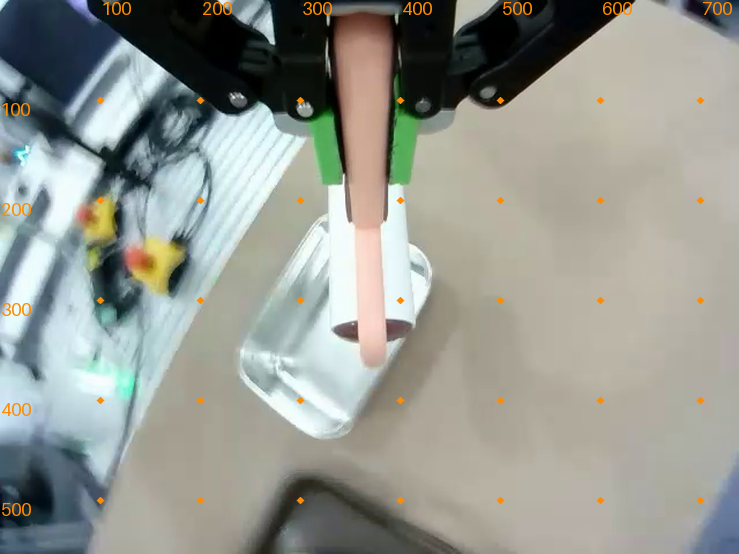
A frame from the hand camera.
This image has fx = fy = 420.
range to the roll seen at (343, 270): 20 centimeters
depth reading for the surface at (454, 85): 10 centimeters
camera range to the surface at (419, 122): 12 centimeters
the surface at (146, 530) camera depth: 42 centimeters
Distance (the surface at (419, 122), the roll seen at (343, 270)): 10 centimeters
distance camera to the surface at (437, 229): 42 centimeters
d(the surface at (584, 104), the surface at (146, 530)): 75 centimeters
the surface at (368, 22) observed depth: 9 centimeters
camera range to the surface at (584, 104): 40 centimeters
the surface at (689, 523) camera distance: 26 centimeters
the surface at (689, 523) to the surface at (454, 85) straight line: 43 centimeters
